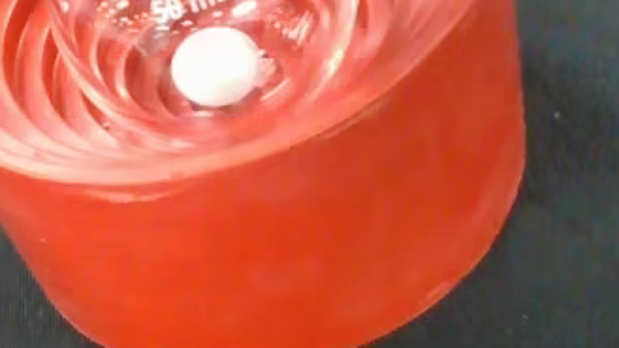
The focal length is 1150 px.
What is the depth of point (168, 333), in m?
0.179
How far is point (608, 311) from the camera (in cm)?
17.4
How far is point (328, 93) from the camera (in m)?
0.161
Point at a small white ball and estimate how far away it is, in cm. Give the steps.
Pixel: (217, 61)
Edges: (172, 67), (258, 67)
Apparent size = 258 − 172 = 86 px
Real size ≈ 1.3 cm
Distance = focal length × real size ÷ apparent size = 1150 × 1.3 ÷ 86 = 17.4 cm
